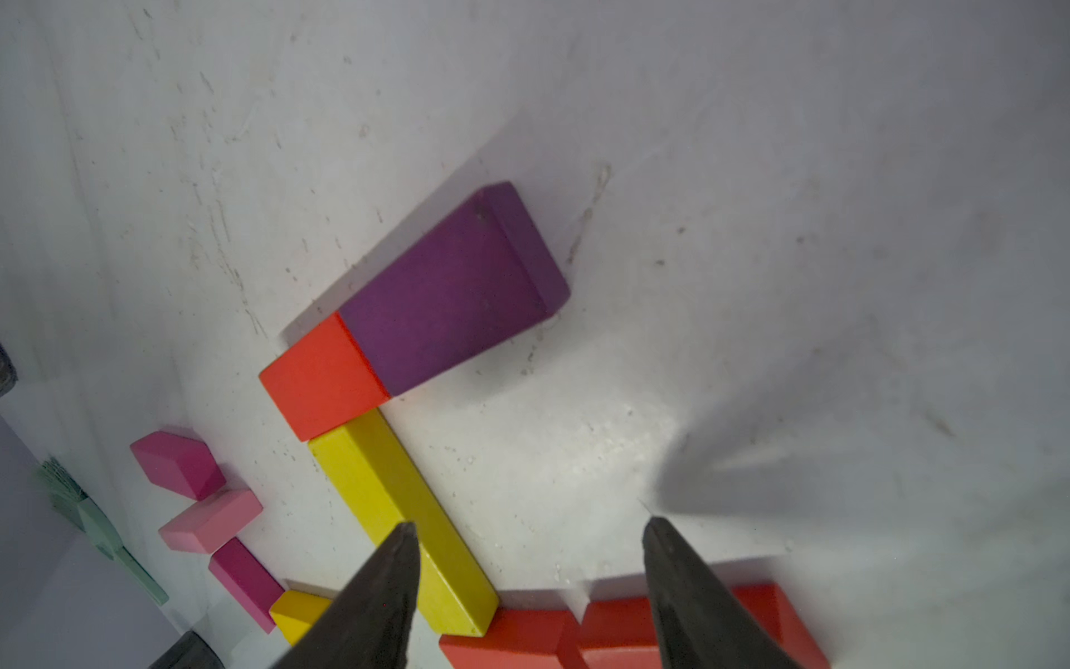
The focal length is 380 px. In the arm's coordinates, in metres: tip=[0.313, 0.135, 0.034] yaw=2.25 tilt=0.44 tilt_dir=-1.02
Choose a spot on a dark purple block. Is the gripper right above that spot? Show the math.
Dark purple block: pixel (452, 291)
Spot straight below the gripper: (562, 479)
Gap right in the picture ~ -0.023 m
Gap up in the picture ~ 0.057 m
Picture right, in the arm's axes = (cos(yaw), sin(yaw)) = (cos(2.25), sin(2.25)) = (-0.628, 0.778)
Picture up, in the arm's axes = (-sin(yaw), cos(yaw)) = (-0.778, -0.628)
Move = gap right * picture right + gap up * picture up = -0.023 * (-0.628, 0.778) + 0.057 * (-0.778, -0.628) = (-0.030, -0.054) m
New position = tip + move = (0.313, 0.135) + (-0.030, -0.054) = (0.283, 0.081) m
Length of the move = sqrt((-0.030)**2 + (-0.054)**2) = 0.062 m
Lined up (within 0.02 m)? 0.062 >= 0.02, so no
